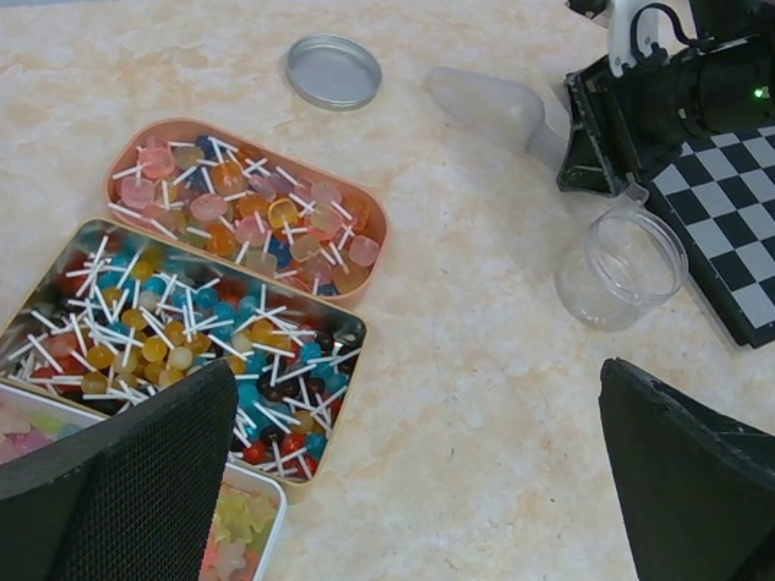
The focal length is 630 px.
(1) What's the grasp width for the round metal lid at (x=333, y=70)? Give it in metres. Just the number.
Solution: 0.09
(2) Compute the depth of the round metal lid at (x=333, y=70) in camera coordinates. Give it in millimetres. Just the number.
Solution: 569
